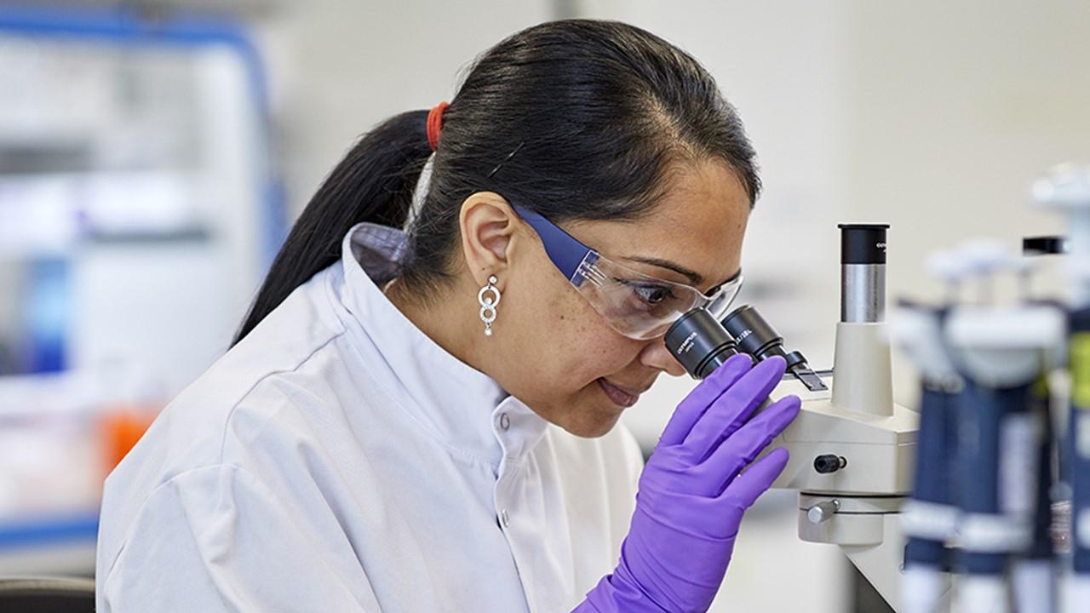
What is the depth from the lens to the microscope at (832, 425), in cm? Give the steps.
Edge pixels: (886, 224), (886, 612)
Real size parallel to the image plane ~ 22.2 cm
Size in pixels = 612 - 224 = 388 px
Focal length ~ 2460 px
Distance from the camera = focal length * real size / size in pixels = 2460 * 22.2 / 388 = 140.8 cm
